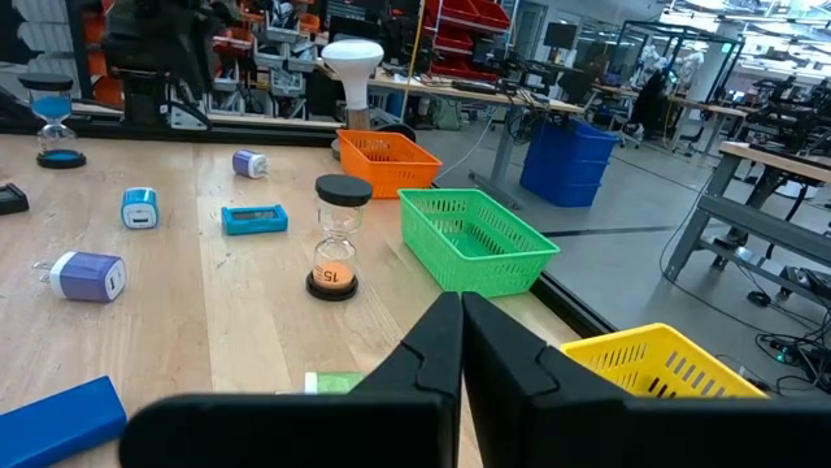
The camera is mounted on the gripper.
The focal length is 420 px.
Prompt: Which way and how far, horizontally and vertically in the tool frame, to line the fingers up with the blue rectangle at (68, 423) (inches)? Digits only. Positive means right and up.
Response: [-8, -4]

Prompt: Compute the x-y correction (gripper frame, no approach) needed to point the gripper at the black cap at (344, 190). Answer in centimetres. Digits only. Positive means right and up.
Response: [-7, -3]

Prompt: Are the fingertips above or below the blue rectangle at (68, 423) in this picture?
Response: above

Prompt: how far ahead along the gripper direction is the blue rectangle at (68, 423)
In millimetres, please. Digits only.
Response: 71

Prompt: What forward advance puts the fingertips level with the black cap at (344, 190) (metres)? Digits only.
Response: 0.23

